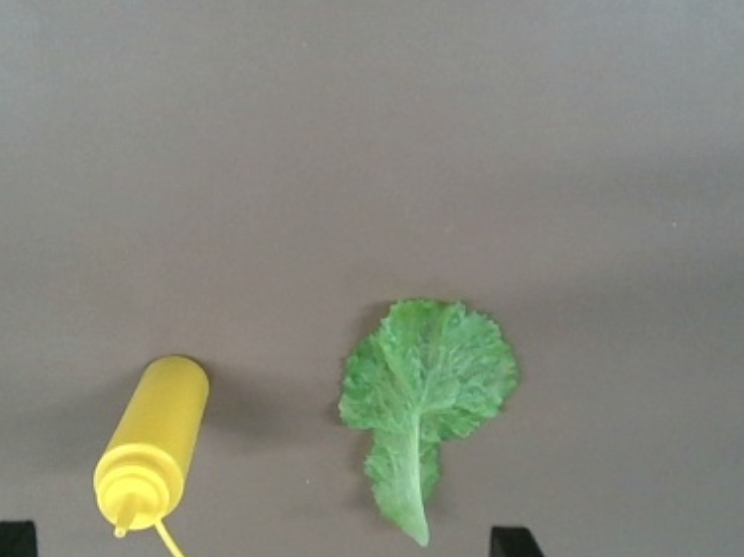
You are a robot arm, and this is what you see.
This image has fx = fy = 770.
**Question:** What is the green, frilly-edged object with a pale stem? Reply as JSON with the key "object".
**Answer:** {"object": "lettuce leaf"}

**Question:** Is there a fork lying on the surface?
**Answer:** No, there isn't.

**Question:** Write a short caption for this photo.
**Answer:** Yellow squeeze bottle and leafy green on a plain surface

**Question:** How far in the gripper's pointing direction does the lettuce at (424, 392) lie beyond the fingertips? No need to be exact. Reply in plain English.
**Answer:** Approx. 353 mm.

